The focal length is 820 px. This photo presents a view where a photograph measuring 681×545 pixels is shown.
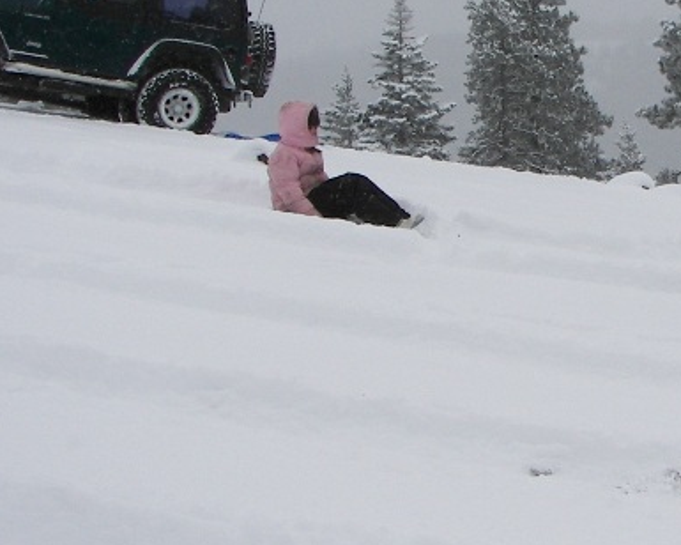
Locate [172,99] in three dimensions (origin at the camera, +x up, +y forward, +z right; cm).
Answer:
(221, 1036, -215)

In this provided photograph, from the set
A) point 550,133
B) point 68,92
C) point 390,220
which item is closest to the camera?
point 390,220

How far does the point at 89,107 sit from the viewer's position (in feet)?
36.3

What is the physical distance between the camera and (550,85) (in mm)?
27378

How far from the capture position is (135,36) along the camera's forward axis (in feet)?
32.7

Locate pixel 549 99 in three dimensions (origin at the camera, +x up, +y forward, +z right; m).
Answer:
(5.82, 27.57, 7.05)

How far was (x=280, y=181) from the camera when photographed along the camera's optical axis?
685 cm

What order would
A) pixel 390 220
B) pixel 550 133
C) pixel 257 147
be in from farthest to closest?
pixel 550 133
pixel 257 147
pixel 390 220

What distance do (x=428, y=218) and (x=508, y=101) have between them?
22.9 m

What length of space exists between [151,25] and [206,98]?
3.69 ft

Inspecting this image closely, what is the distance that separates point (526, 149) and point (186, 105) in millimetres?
19584

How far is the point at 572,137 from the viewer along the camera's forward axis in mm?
27814

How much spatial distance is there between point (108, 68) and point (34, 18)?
104 cm

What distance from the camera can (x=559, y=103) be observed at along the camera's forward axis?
27526mm

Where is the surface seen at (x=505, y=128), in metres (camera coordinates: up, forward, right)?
(5.09, 28.87, 5.81)

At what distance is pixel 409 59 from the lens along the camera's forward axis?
29.7 meters

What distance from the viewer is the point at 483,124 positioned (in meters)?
29.8

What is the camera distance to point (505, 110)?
1137 inches

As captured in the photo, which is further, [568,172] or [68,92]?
[568,172]

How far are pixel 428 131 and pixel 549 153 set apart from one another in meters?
4.25

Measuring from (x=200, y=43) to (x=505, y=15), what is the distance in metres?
20.6

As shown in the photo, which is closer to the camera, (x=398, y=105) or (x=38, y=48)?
(x=38, y=48)

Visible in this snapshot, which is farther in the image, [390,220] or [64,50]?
[64,50]
